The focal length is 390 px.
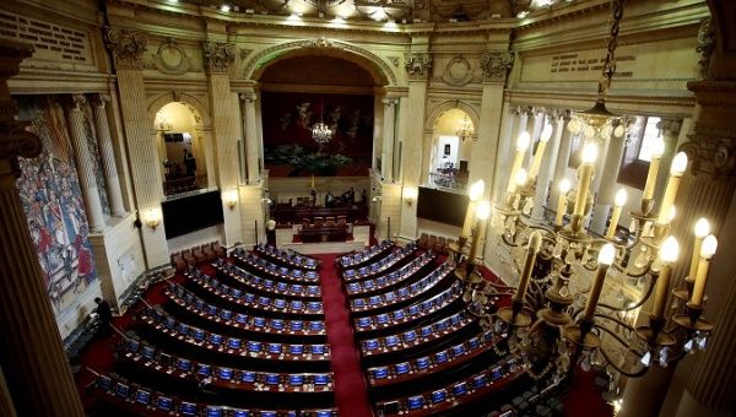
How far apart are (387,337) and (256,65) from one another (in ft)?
35.1

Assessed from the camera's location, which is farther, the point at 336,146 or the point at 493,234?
the point at 336,146

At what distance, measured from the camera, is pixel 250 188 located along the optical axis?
15.3 metres

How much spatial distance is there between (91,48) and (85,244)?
529 cm

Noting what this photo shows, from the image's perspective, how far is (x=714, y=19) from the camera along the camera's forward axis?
4777mm

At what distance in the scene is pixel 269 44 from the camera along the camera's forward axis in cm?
1409

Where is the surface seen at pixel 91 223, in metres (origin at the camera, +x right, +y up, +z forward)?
(-7.37, -0.41, 10.43)

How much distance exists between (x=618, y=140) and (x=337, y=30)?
9795 millimetres

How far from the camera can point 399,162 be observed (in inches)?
626

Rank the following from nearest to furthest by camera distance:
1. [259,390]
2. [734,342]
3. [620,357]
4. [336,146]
1. [734,342]
2. [259,390]
3. [620,357]
4. [336,146]

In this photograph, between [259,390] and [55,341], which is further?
[259,390]

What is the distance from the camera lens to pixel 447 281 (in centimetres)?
1222

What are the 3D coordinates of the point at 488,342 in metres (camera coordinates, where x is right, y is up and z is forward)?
(2.80, -3.11, 9.07)

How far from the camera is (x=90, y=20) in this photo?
33.6ft

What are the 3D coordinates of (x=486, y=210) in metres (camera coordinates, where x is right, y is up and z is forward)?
(1.05, -0.02, 3.46)

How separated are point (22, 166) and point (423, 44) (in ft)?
40.1

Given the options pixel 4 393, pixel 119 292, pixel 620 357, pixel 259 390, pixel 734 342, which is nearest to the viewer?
pixel 4 393

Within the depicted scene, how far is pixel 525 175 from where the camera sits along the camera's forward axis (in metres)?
4.09

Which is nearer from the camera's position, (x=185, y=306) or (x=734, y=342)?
(x=734, y=342)

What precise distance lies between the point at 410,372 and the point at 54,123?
10073mm

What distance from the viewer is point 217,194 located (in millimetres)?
14500

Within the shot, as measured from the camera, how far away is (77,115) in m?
9.89

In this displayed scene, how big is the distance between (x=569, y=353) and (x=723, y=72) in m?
4.29
